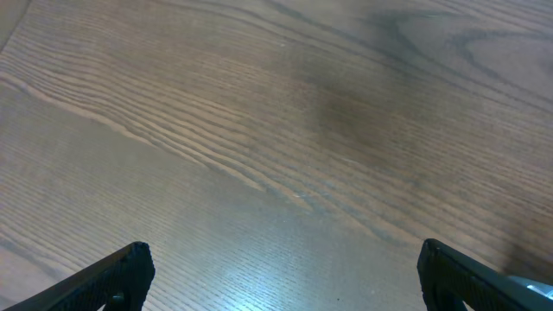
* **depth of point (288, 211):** 0.32 m.
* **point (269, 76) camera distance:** 0.36 m.
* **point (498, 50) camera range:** 0.33 m.
